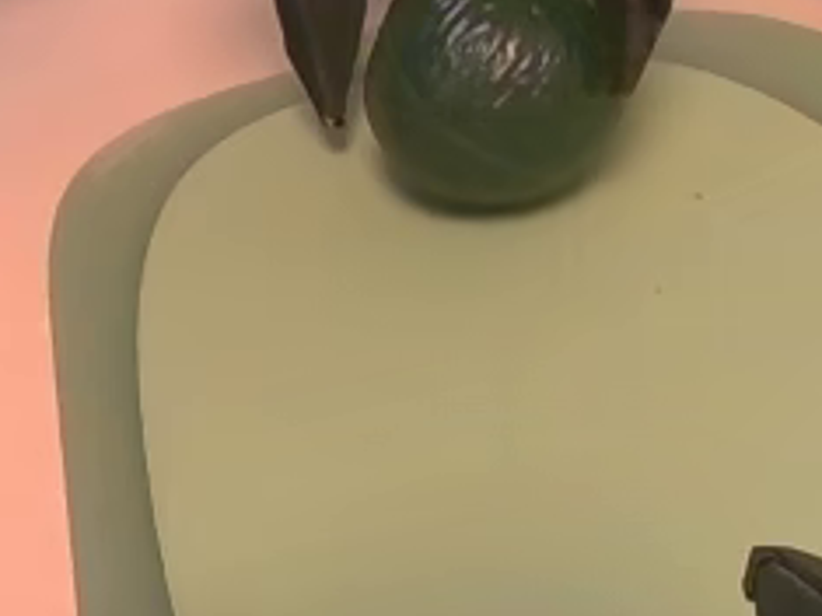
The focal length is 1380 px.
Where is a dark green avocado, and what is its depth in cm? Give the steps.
Position in the image: (491, 106)
Edges: (369, 109), (602, 46)
Apparent size = √((602 − 369)² + (109 − 46)²) = 241 px
Physical size ≈ 5.2 cm
Distance from the camera = focal length × physical size / apparent size = 1380 × 5.2 / 241 = 29.8 cm
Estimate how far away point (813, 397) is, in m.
0.263
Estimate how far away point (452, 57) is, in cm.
29.8
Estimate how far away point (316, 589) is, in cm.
24.9
